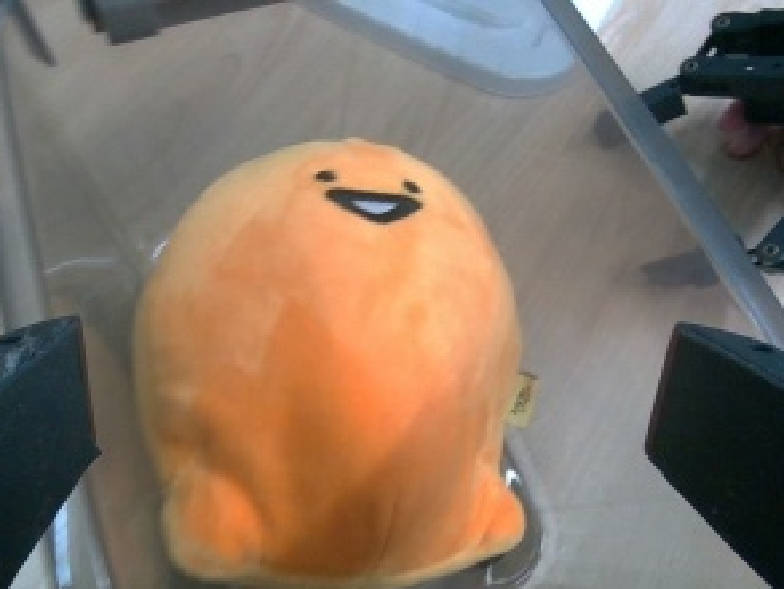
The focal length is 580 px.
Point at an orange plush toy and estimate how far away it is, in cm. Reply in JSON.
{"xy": [338, 362], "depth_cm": 14.4}
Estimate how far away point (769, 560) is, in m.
0.07
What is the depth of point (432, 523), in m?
0.16
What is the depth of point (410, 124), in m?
0.31
